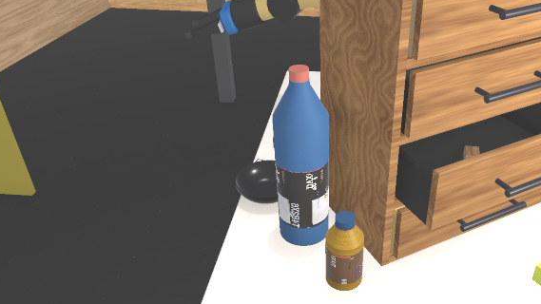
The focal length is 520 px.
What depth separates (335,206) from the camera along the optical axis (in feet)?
3.11

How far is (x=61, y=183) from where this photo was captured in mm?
2521

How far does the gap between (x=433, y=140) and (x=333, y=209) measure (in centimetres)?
22.2

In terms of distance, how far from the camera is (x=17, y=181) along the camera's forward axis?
7.925 ft

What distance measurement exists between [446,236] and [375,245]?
12.4 cm

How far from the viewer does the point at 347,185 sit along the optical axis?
87.6 centimetres

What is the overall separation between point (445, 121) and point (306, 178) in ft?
0.75

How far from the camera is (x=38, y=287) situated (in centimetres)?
195.5

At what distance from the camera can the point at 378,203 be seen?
0.79m

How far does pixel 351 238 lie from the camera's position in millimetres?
752

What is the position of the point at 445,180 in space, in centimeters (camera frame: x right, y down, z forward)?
(23.2, 3.8, 67.0)

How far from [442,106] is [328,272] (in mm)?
305

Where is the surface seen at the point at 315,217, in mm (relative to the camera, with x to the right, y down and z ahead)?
(76, 109, 859)

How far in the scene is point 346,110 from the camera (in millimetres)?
807

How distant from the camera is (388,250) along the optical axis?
0.82 meters

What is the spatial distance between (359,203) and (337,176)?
0.08 m

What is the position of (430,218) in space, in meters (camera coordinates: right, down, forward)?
(0.222, 0.093, 0.704)
